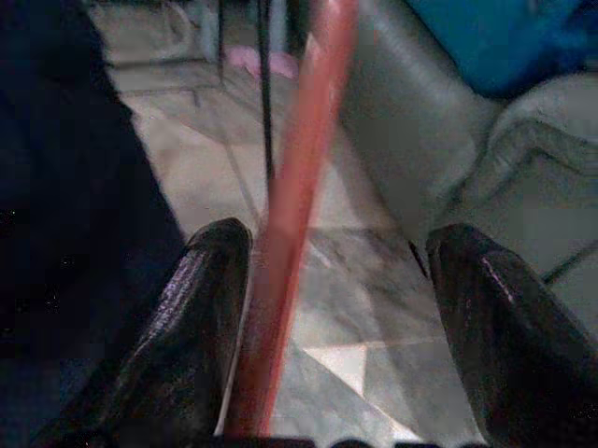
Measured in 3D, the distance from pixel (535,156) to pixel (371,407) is 0.545 metres.
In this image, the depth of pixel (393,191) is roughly 0.826 metres.
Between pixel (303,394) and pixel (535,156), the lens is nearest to pixel (535,156).
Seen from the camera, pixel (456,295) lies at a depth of 0.082 metres.
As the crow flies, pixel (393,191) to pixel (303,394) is 0.459 metres.
